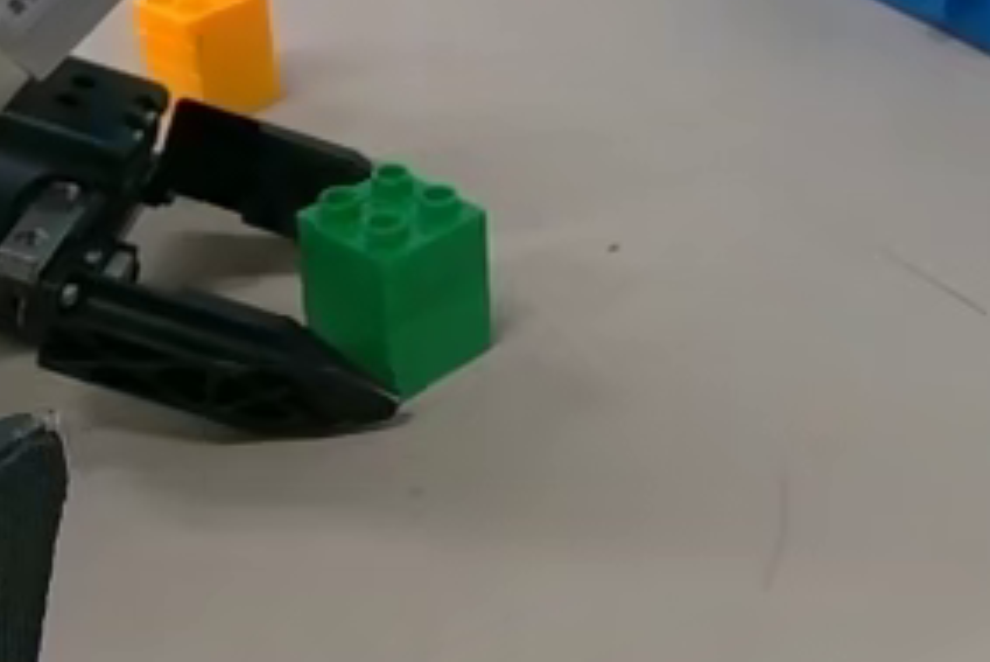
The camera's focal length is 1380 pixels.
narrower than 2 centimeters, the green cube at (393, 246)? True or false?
False.

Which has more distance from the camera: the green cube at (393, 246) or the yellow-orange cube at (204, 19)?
The yellow-orange cube is further.

